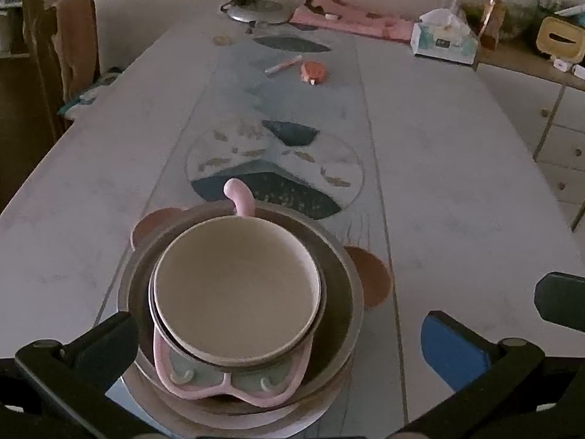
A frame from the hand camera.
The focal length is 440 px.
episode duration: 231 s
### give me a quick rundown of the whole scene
A long pale table runs away from the camera, with a decorated strip down its middle and a nested stack of dishes near the gripper. Farther back there are a few small items, a pink cloth and a tissue box. Drawers are visible on the right and the gripper's dark fingers show at the bottom.

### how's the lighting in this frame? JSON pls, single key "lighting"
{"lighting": "dim"}

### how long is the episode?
The episode lasts 231 s.

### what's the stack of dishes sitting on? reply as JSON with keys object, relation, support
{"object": "stack of dishes", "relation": "on", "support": "table"}

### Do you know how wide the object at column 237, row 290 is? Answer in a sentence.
The breadth of the object at column 237, row 290 is about 4.5 inches.

